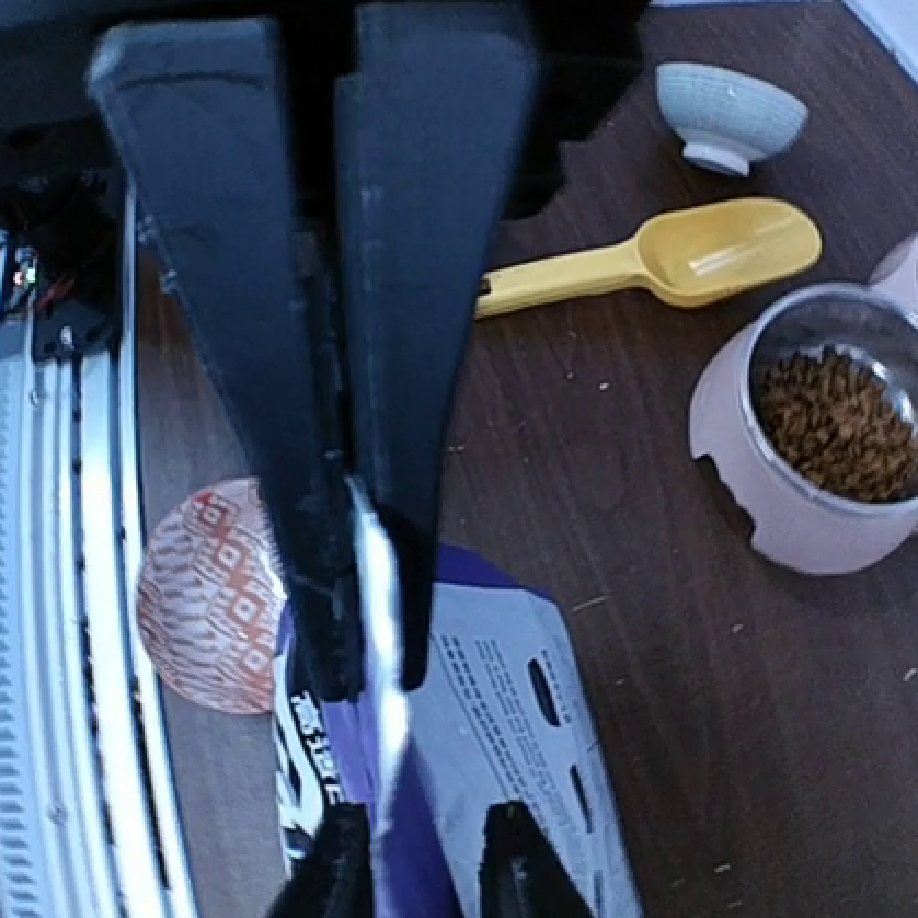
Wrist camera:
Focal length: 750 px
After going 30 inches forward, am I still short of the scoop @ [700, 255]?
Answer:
No.
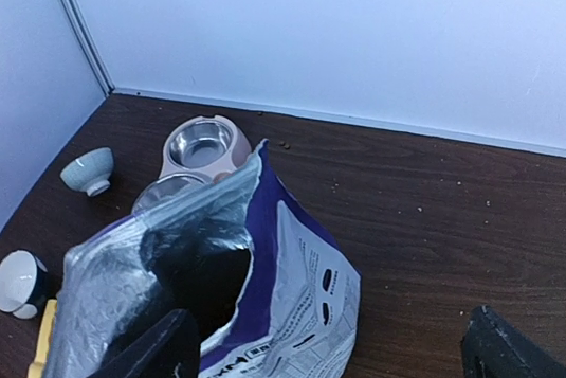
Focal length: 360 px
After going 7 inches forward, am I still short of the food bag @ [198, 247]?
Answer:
No.
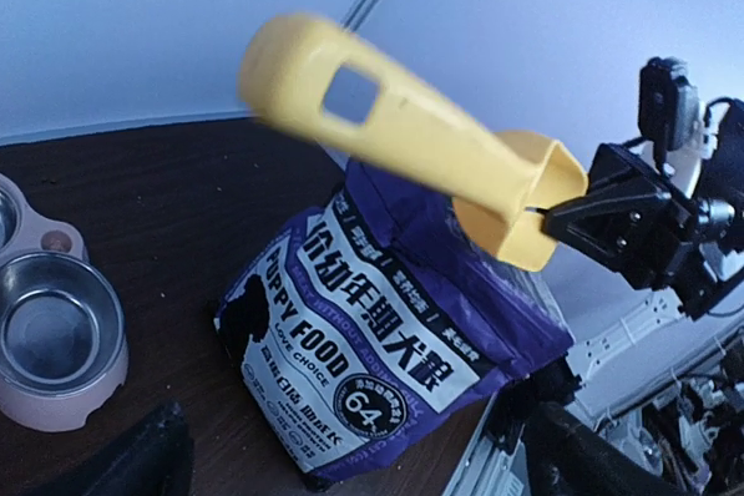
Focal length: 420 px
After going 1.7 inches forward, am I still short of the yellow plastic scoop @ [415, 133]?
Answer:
No.
